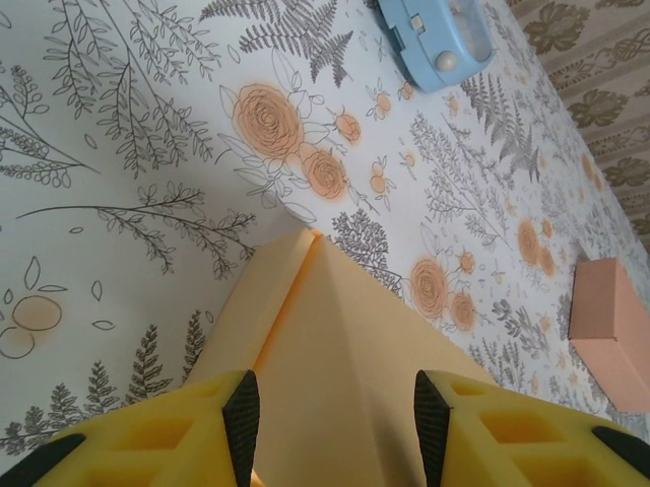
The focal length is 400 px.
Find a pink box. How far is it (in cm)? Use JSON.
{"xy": [610, 320], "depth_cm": 38.5}
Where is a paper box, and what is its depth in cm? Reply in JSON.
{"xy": [335, 349], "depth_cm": 11.4}
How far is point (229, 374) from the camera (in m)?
0.086
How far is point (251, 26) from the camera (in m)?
0.204
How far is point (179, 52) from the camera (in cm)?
17.4
